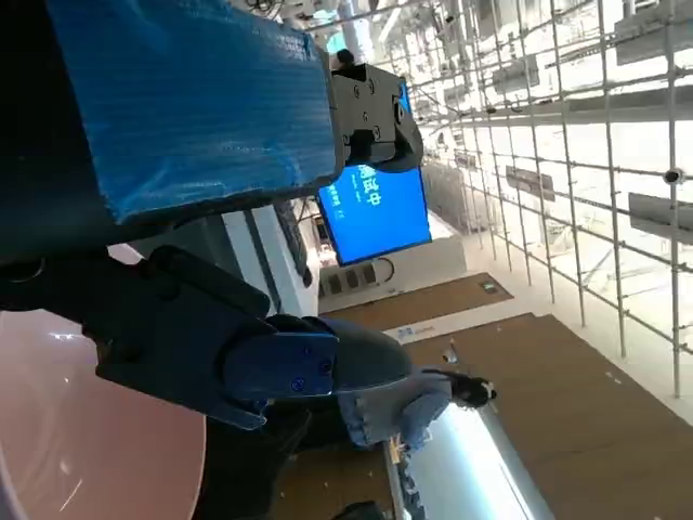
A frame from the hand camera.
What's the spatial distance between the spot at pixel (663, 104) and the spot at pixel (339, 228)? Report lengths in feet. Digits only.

7.7

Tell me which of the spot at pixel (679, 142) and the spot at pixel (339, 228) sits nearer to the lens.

spot at pixel (339, 228)

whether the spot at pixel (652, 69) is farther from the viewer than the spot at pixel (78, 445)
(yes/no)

Yes.

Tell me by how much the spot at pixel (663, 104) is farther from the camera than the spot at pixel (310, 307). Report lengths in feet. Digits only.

3.6

